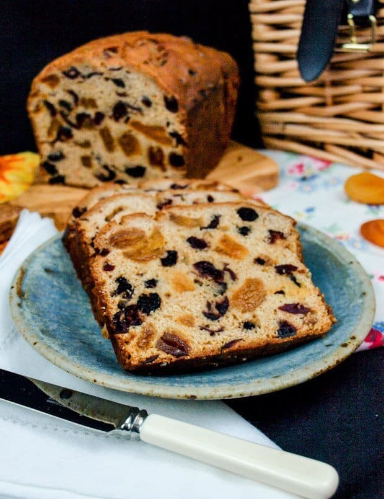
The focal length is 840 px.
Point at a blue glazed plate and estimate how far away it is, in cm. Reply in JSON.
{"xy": [95, 356], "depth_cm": 39.9}
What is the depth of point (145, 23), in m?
0.667
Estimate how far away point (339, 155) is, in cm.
66.5
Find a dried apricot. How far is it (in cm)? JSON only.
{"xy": [248, 295], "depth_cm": 42.3}
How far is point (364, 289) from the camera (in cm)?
42.8
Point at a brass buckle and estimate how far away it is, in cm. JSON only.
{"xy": [353, 36], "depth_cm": 58.0}
